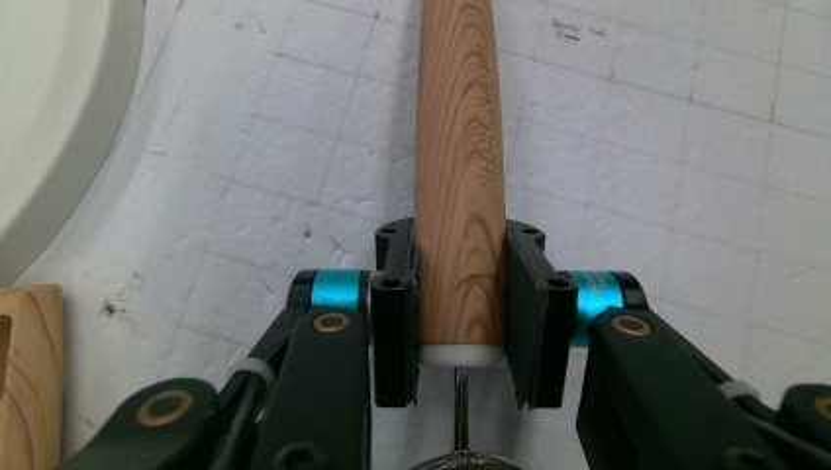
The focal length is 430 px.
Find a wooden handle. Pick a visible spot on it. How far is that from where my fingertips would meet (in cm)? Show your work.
Where the fingertips would meet: at (452, 262), depth ≈ 11.4 cm
Wooden handle: at (459, 187), depth ≈ 7.9 cm
Ahead = object depth - fingertip depth = 7.9 - 11.4 = -3.5 cm
Right of the fingertips ≈ -0.2 cm
Down from the fingertips ≈ -1.6 cm
Distance = sqrt(ahead^2 + right^2 + down^2) = sqrt((-3.5)^2 + (-0.2)^2 + (-1.6)^2) = 3.9 cm
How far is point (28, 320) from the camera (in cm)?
9.6
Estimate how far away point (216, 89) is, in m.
0.119
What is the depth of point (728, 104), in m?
0.123
